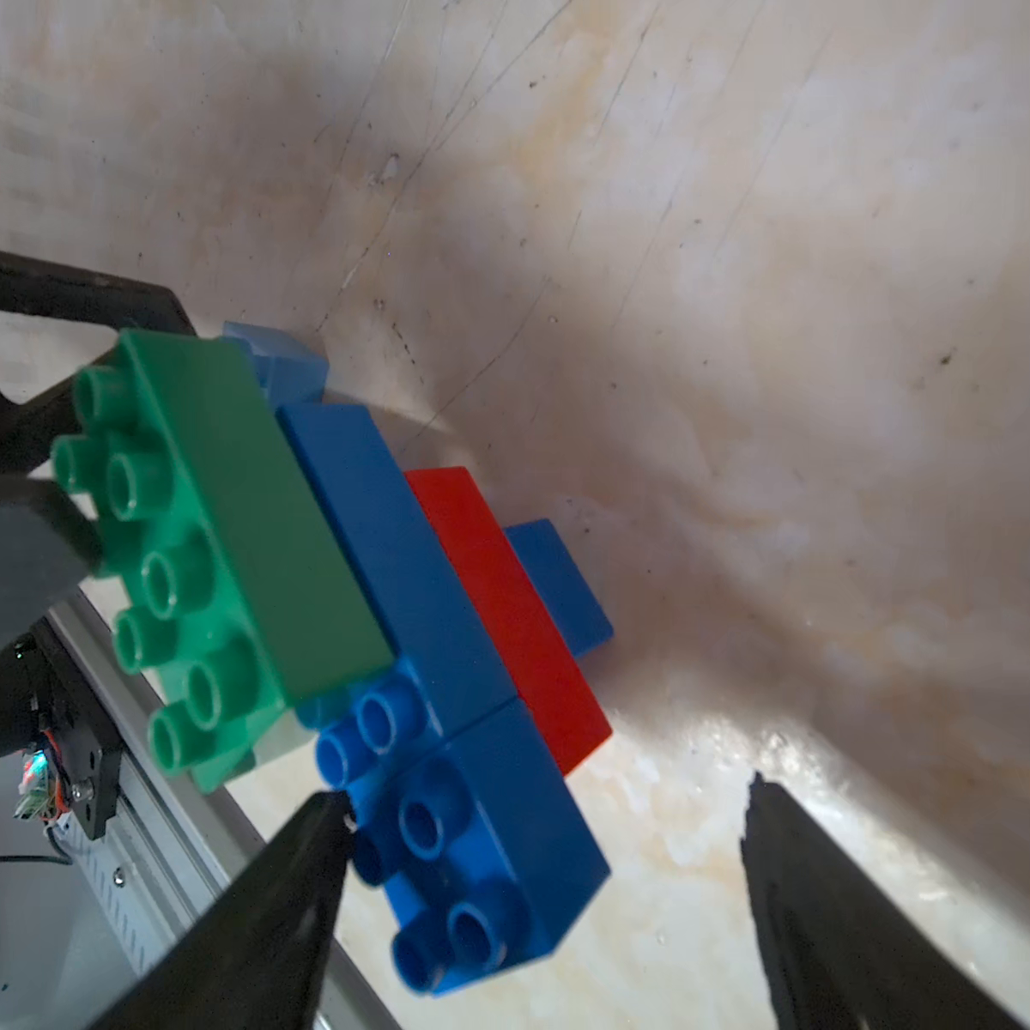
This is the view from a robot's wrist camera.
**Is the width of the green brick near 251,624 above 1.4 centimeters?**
yes

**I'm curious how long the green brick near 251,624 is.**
6.3 centimeters

